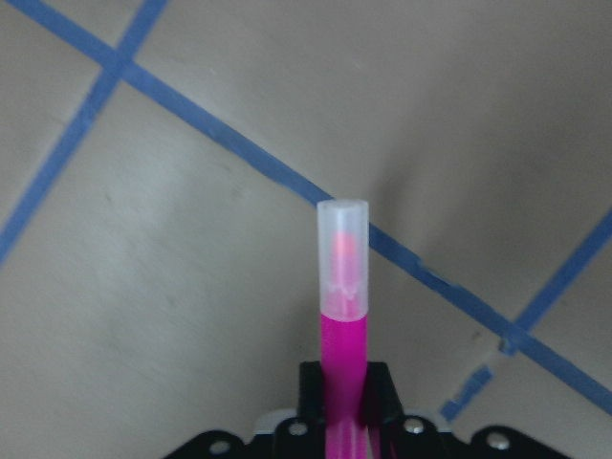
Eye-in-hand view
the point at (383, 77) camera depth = 19.9 centimetres.
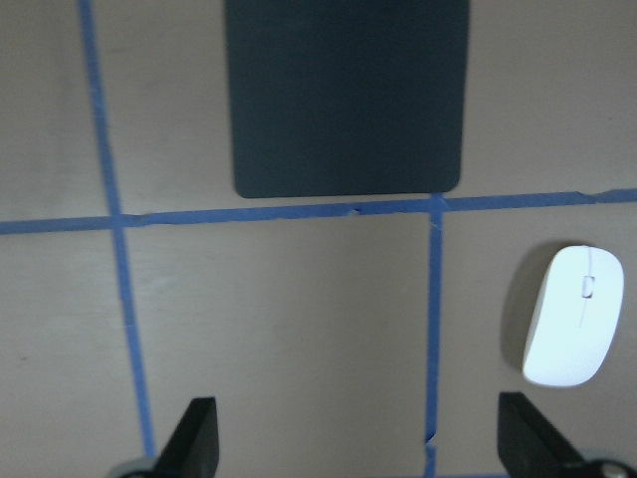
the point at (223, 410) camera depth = 37.3 centimetres.
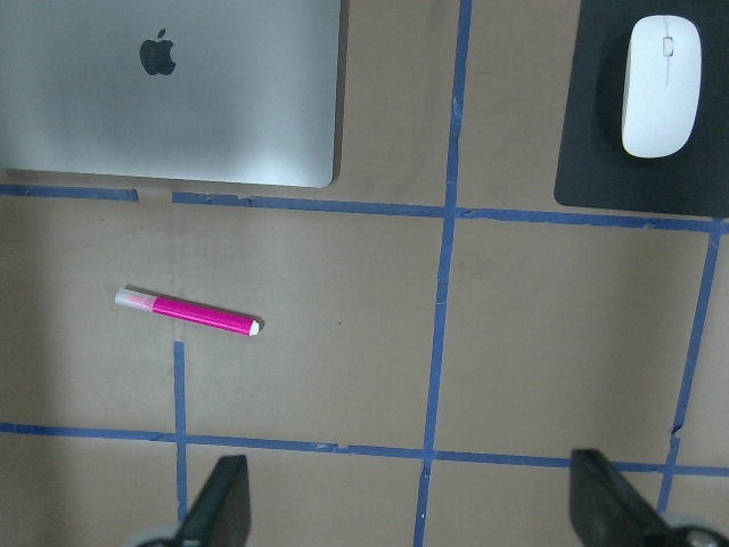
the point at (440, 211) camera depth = 46.6 centimetres.
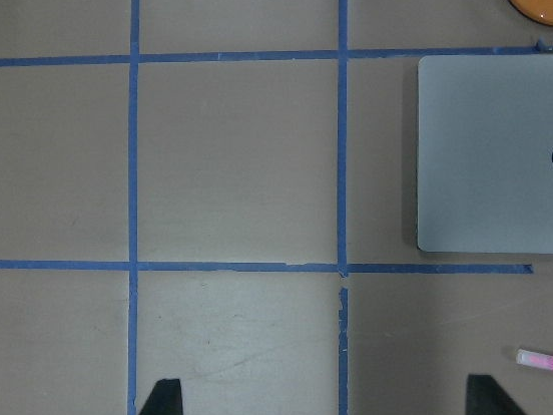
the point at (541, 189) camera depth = 48.0 centimetres.
